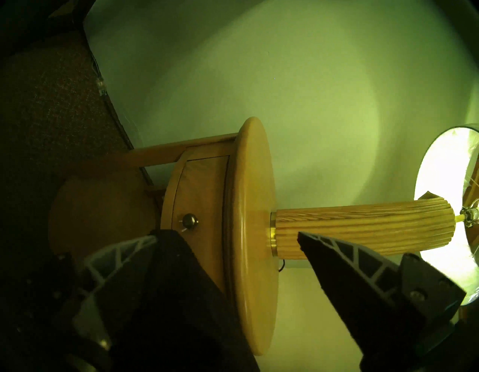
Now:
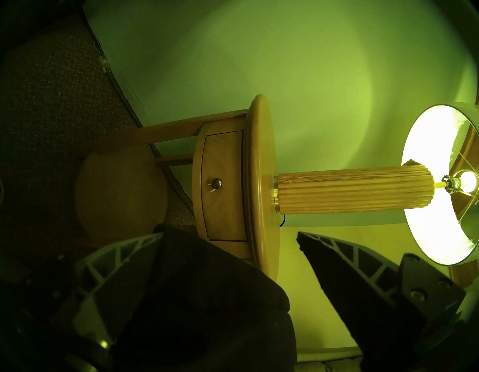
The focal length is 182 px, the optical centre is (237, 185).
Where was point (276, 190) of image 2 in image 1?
[273, 230]
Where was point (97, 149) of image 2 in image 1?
[78, 172]
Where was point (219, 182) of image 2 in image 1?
[192, 219]
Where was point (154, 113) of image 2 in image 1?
[149, 139]
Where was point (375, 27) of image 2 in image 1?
[380, 48]
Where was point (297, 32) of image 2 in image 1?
[297, 57]
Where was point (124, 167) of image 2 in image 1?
[107, 194]
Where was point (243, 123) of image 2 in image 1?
[230, 148]
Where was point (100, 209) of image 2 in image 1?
[75, 238]
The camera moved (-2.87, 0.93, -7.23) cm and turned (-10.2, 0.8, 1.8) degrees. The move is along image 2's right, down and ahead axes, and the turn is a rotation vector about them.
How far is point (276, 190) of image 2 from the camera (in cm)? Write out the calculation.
In image 1: (273, 230)
Lens distortion: small
With the camera's turn undone = (273, 230) rotated by (10.2, -0.8, -1.8) degrees = (270, 196)
Parallax in x = 270 - 276 = -6 px, too small to triangulate
Depth by eye ≈ 49.9 cm
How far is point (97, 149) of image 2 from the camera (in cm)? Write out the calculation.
In image 1: (78, 172)
Lens distortion: too large to triangulate
Depth by eye ≈ 50.2 cm
